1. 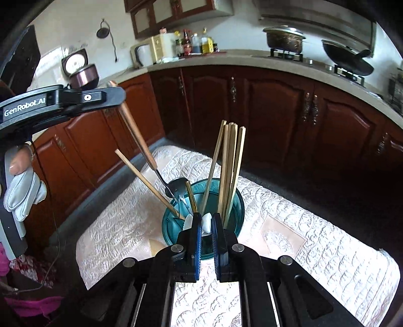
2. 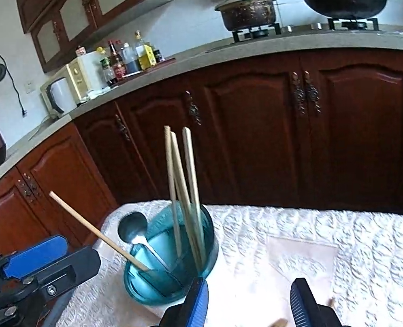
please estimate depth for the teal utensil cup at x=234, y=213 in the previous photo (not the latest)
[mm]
221
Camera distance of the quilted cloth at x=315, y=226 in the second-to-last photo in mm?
237
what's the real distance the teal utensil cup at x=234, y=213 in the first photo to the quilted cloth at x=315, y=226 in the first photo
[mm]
181
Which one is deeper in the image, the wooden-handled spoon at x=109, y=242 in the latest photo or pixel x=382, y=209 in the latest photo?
pixel x=382, y=209 in the latest photo
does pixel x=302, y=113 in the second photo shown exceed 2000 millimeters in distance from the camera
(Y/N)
N.
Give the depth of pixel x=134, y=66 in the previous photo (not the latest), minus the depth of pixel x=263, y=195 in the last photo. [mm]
166
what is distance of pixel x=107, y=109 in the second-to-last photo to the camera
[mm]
906
